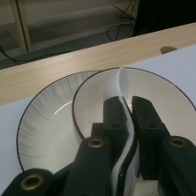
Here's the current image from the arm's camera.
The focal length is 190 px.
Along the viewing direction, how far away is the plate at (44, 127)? About 220 mm.
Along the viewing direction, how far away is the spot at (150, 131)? About 79 mm.
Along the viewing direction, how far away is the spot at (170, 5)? About 1250 mm.
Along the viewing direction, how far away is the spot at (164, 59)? About 351 mm.
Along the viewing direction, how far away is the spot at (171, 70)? About 331 mm.
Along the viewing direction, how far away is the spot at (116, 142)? About 80 mm.
